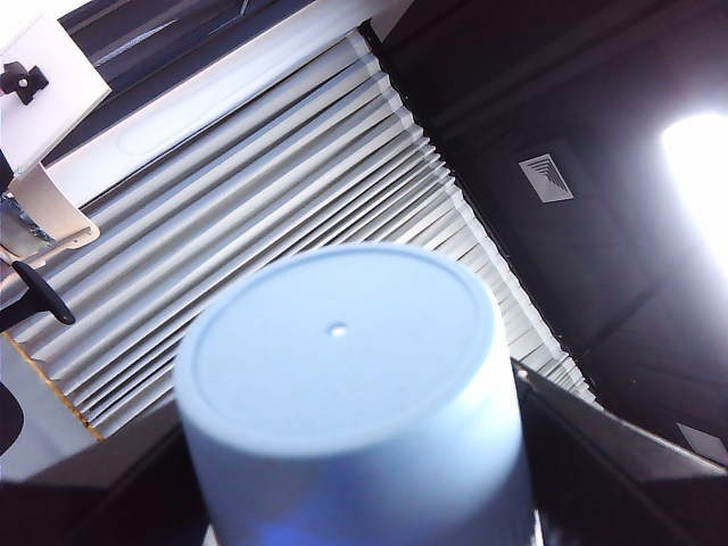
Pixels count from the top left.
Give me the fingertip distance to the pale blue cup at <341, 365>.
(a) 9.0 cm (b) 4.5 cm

b

